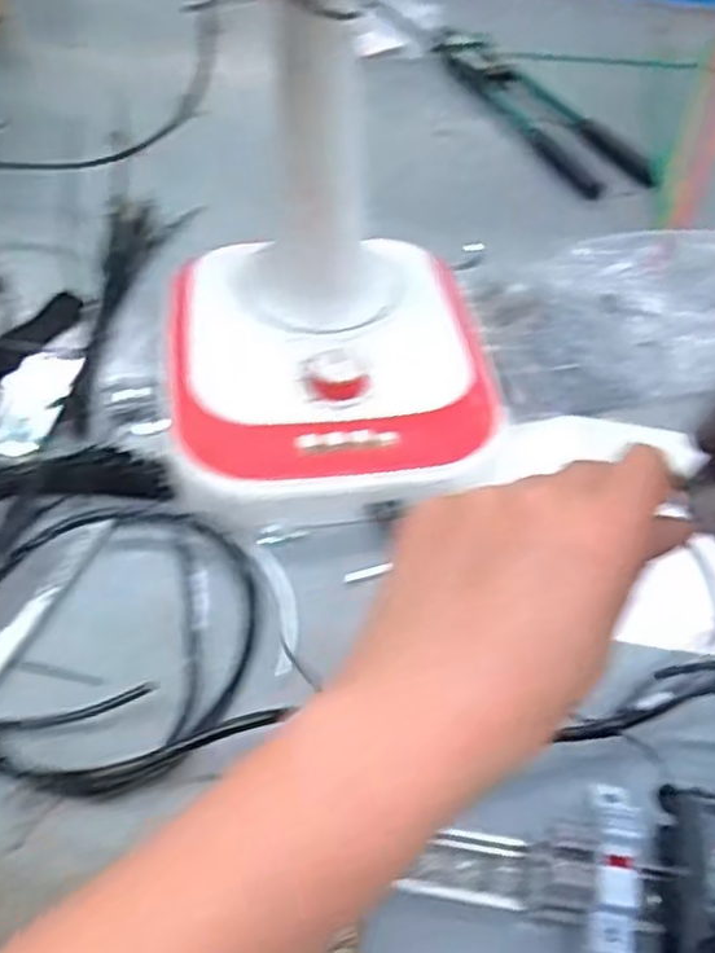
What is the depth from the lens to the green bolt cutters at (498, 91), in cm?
100.6
